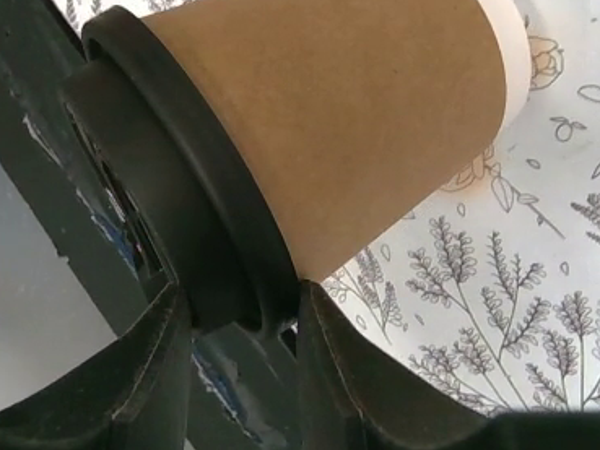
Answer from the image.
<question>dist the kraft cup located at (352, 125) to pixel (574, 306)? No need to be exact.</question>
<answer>Best guess: 5 in.</answer>
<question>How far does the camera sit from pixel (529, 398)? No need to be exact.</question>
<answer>Close to 9 in.</answer>
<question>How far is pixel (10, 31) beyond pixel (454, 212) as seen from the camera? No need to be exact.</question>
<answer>About 4 in.</answer>
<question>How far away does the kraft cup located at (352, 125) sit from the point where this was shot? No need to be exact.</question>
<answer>5 in, roughly.</answer>
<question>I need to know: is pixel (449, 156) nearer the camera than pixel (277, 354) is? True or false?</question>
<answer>true</answer>
